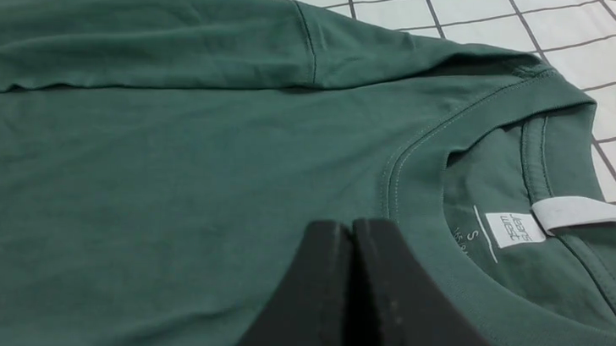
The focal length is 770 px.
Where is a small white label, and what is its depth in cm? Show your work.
Pixel: (515, 229)
Edges: (490, 230), (541, 230)
Apparent size = 541 - 490 = 51 px
Physical size ≈ 2.1 cm
Depth = focal length · physical size / apparent size = 770 · 2.1 / 51 = 31.7 cm
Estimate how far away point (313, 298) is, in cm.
9.0
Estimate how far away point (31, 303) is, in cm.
31.1
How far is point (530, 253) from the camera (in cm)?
31.0
